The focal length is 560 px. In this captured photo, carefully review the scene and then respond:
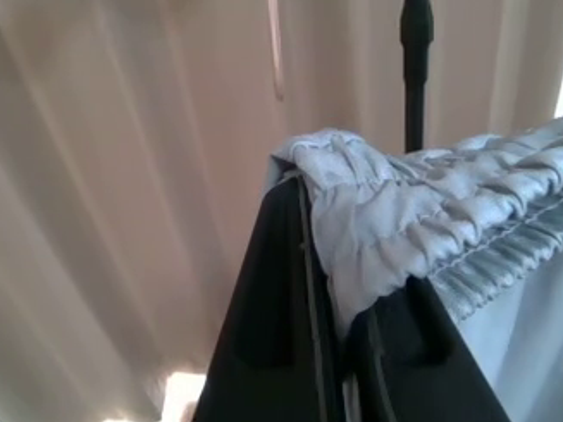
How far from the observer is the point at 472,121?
4.014ft

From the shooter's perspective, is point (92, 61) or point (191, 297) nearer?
point (92, 61)

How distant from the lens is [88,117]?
0.768 m

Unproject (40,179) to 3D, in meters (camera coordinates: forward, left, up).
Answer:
(0.768, 0.332, 0.043)

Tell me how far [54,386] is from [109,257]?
0.255m

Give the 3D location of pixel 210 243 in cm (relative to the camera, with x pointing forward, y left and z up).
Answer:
(98.5, 12.5, -5.7)

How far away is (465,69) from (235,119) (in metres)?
0.525

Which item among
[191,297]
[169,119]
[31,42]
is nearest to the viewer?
[31,42]

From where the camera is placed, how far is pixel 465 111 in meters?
1.197

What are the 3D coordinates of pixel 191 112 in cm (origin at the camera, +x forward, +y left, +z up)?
(84.9, 13.6, 14.9)

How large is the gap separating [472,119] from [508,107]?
12.1 centimetres

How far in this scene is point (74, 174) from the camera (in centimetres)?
79.4

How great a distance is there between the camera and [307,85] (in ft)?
3.083

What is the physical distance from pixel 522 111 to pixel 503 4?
0.985 feet

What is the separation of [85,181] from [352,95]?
1.584 ft

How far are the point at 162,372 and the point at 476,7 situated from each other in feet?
3.002

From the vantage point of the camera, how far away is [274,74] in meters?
0.895

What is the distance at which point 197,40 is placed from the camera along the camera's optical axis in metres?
0.802

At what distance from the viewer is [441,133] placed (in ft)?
3.902

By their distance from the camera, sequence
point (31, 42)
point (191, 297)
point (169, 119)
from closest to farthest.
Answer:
point (31, 42) < point (169, 119) < point (191, 297)

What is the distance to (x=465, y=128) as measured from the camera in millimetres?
1228

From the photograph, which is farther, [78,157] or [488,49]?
[488,49]
